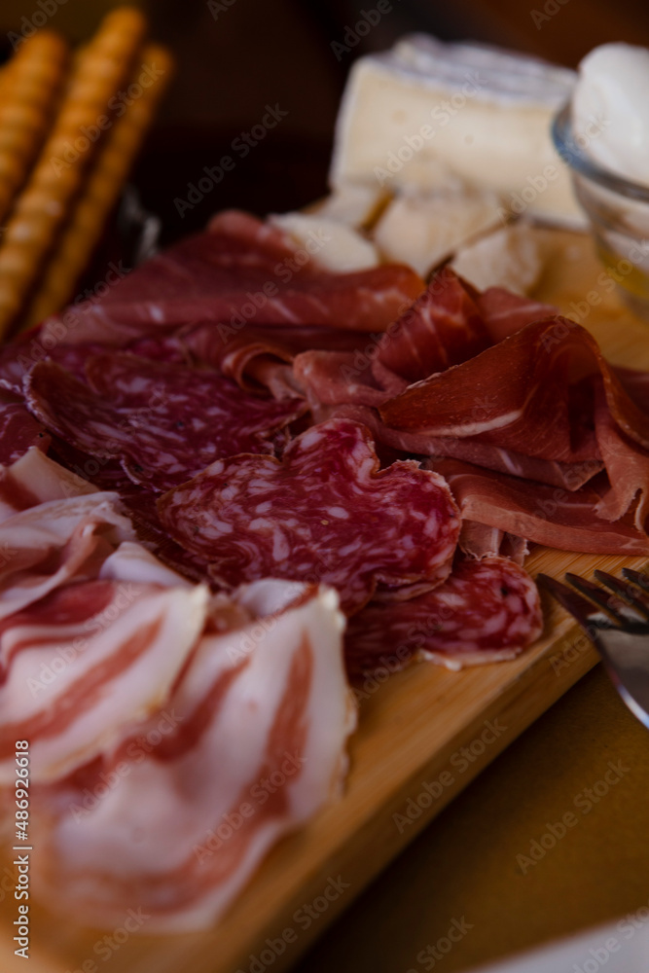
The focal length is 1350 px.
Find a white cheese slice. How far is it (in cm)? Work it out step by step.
Position in the image: (456, 125)
Endpoints: (342, 103), (552, 144)
Apparent size = √((552 - 342)² + (144 - 103)²) = 214 px
Real size ≈ 7.9 cm
Distance from the camera = focal length × real size / apparent size = 1350 × 7.9 / 214 = 49.8 cm
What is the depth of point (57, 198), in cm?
47.1
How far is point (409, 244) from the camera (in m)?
0.459
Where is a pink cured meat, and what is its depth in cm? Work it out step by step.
Position in the image: (240, 288)
Endpoints: (45, 323), (418, 279)
Apparent size = √((418 - 45)² + (323 - 279)²) = 376 px
Real size ≈ 11.8 cm
Distance from the camera = focal length × real size / apparent size = 1350 × 11.8 / 376 = 42.4 cm
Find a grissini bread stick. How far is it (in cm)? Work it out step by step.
Position in the image: (100, 188)
Endpoints: (32, 324), (166, 52)
Apparent size = √((166 - 32)² + (324 - 52)²) = 303 px
Real size ≈ 11.1 cm
Distance from the camera = focal length × real size / apparent size = 1350 × 11.1 / 303 = 49.5 cm
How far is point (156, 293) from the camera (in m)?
0.429
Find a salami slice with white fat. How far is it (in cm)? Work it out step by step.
Position in the image: (319, 516)
Endpoints: (159, 507), (456, 524)
Apparent size = √((456 - 159)² + (524 - 507)²) = 297 px
Real size ≈ 7.6 cm
Distance from the camera = focal length × real size / apparent size = 1350 × 7.6 / 297 = 34.5 cm
